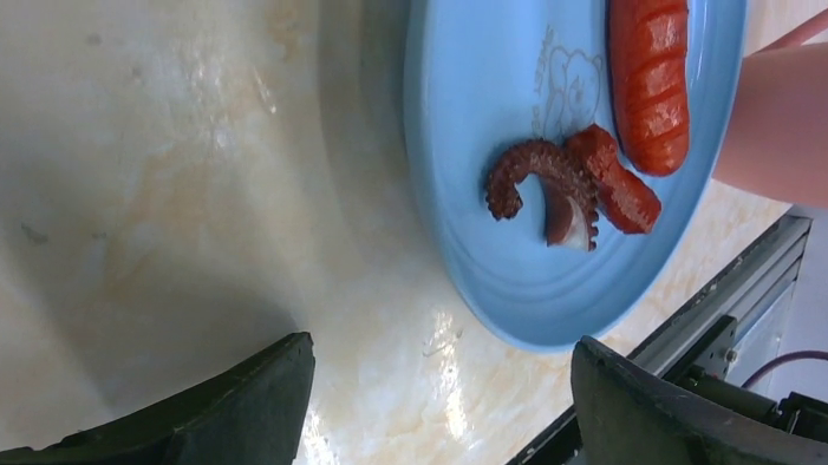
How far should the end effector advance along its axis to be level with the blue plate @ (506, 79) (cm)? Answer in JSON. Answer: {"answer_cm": 8.3}
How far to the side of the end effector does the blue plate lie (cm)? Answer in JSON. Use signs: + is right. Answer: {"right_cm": 2.4}
